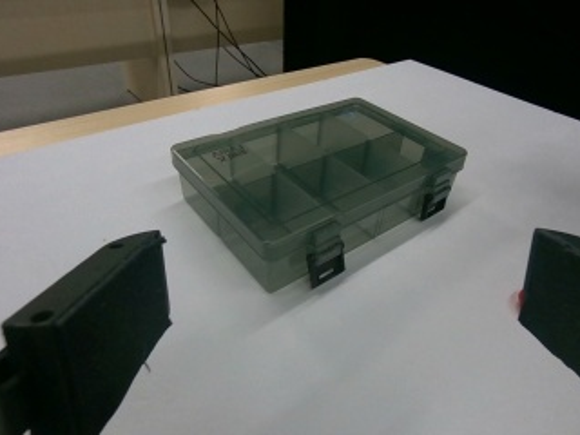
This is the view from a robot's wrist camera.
what depth is the box @ (319, 187) at
Tell me briefly. Roughly 12.6 inches from the viewpoint.
Of the two, the spot at (182, 232) and the spot at (296, 100), which is closest to the camera? Tell me briefly. the spot at (182, 232)
What's the z-distance of the spot at (73, 136) from the camera? Tell me briefly. It's roughly 17.4 inches from the lens.
Which is farther away in this picture, the spot at (557, 339) or the spot at (91, 71)? Tell me briefly. That's the spot at (91, 71).
Need the closer of the spot at (207, 145) and the spot at (426, 394) to the camera. Tell me briefly. Pretty sure it's the spot at (426, 394).
Between the spot at (182, 232) and the spot at (73, 136), what's the distance? Tell me briefly. About 9.3 inches apart.
